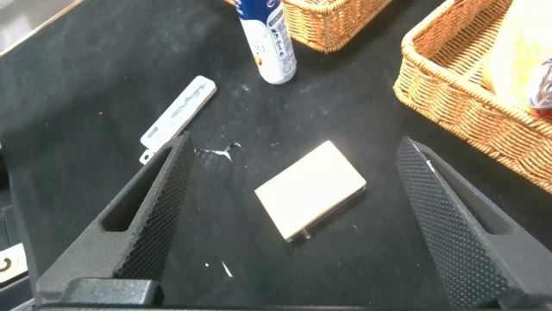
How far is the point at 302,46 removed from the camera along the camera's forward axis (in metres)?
0.401

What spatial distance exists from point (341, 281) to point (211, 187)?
0.573 ft

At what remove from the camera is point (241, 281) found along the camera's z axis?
276 millimetres

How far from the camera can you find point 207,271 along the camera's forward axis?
289 millimetres

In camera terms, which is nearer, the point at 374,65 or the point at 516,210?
the point at 516,210

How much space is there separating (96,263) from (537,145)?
30.4cm

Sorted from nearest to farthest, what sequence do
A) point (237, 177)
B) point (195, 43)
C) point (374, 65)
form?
point (237, 177) < point (374, 65) < point (195, 43)

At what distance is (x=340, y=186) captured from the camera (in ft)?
0.909

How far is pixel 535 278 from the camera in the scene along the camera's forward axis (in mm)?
67

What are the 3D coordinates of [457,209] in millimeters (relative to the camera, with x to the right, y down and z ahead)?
(57, 16, 86)

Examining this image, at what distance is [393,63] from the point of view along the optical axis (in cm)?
34.7

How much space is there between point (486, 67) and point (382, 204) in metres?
0.174

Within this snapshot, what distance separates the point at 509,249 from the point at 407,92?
0.270 metres

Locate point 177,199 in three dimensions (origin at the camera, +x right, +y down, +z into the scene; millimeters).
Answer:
(-38, 16, 111)

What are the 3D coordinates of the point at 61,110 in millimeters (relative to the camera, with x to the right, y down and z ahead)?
(-359, -81, 469)

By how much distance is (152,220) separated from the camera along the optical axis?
3.50 inches

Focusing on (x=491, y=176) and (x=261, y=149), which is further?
(x=261, y=149)

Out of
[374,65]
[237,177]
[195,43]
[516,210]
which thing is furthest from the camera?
[195,43]

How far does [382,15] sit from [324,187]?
0.271 metres

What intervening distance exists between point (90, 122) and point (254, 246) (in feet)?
1.116

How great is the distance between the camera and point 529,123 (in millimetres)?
215

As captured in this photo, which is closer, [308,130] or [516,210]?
[516,210]

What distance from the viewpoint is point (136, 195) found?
95mm
